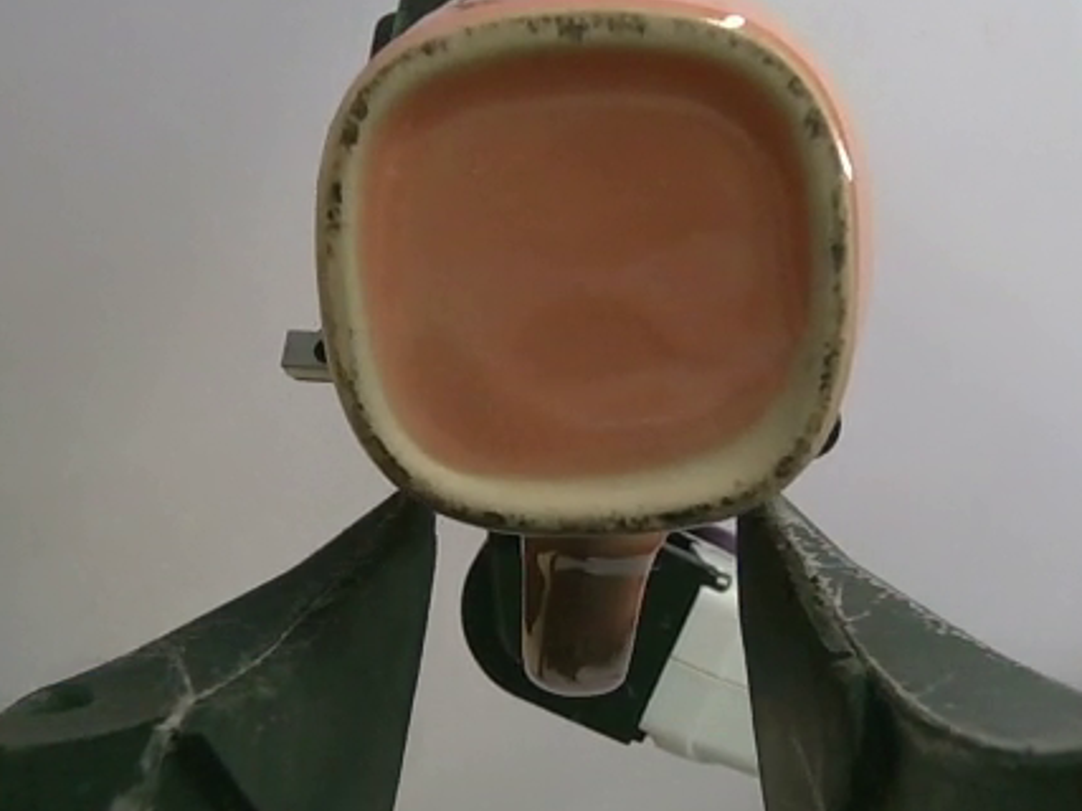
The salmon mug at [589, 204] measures 2 inches across.
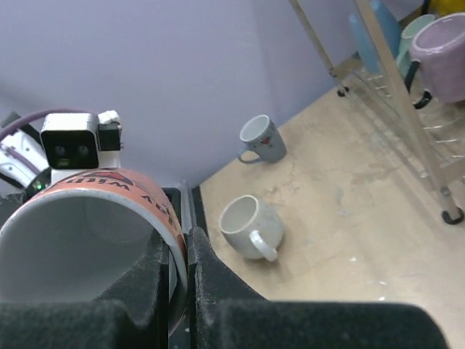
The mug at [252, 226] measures 4 inches across.
